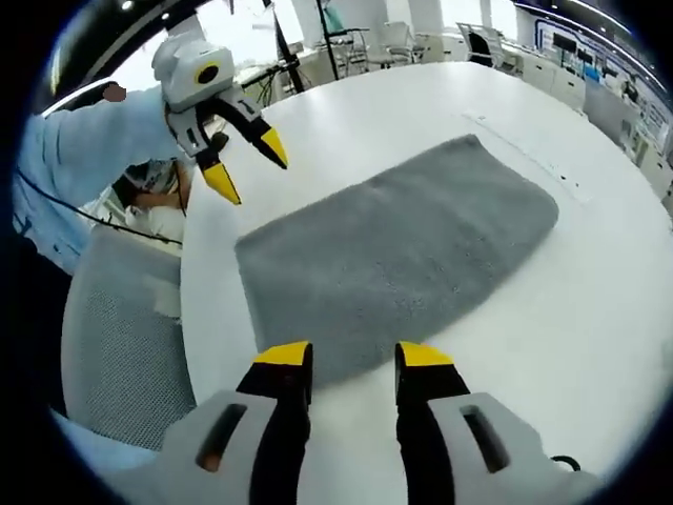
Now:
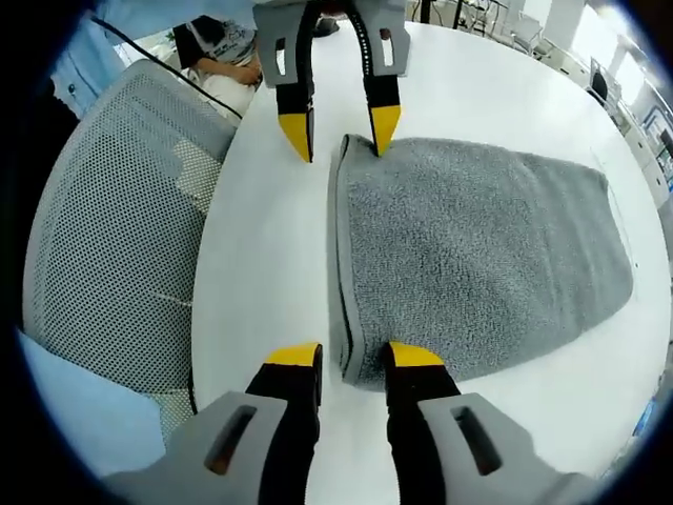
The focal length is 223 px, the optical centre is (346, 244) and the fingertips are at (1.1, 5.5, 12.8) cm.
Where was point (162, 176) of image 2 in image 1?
[142, 306]
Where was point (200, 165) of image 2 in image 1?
[165, 291]
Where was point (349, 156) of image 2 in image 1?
[243, 250]
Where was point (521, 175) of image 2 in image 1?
[371, 199]
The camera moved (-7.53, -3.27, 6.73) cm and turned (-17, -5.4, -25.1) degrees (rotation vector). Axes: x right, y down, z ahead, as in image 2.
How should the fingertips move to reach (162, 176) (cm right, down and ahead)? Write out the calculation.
In image 1: (142, 306)
Lens distortion: too large to triangulate
Depth by eye ≈ 15.1 cm
Right of the camera ≈ -17.8 cm
Down from the camera ≈ -6.6 cm
From the fingertips = (right, down, depth) − fingertips = (-17.8, -6.6, 15.1) − (1.1, 5.5, 12.8) = (-18.9, -12.1, 2.3) cm
Would the fingertips close on that exact spot? no
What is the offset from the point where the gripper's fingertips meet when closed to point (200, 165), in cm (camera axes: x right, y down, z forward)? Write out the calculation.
In image 1: (165, 291)
Lens distortion: too large to triangulate
Depth by eye ≈ 18.8 cm
Right of the camera ≈ -15.6 cm
Down from the camera ≈ -8.4 cm
From the fingertips = (right, down, depth) − fingertips = (-15.6, -8.4, 18.8) − (1.1, 5.5, 12.8) = (-16.7, -13.9, 6.0) cm
Would the fingertips close on that exact spot? no
